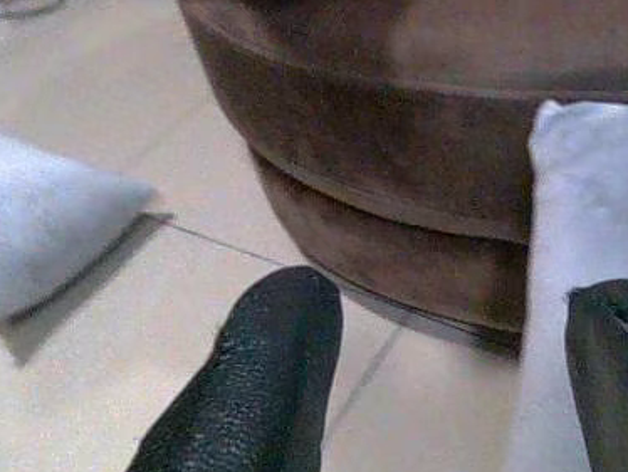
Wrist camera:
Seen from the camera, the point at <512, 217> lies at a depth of 52.8 centimetres.
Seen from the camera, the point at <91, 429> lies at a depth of 79.0 centimetres.
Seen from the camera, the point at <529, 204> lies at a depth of 50.8 centimetres.
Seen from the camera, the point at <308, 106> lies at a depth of 57.0 centimetres.
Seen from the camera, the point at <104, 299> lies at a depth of 93.3 centimetres.
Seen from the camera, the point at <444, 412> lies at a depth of 68.4 centimetres.
